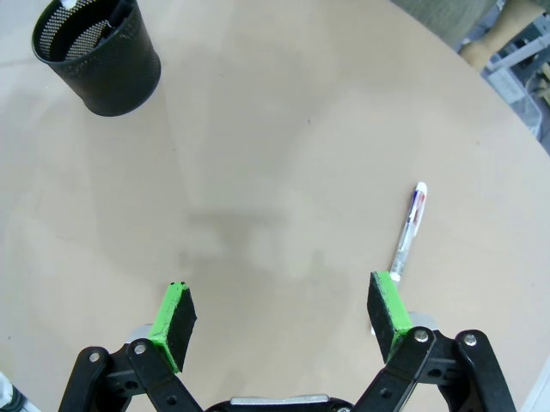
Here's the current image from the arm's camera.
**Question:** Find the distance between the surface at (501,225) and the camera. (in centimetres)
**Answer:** 27.9

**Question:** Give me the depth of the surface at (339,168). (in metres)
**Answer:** 0.258

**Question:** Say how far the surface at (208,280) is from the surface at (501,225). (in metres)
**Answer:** 0.307

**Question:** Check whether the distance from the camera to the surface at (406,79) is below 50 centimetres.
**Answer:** Yes.

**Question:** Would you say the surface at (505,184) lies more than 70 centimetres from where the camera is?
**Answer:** No.

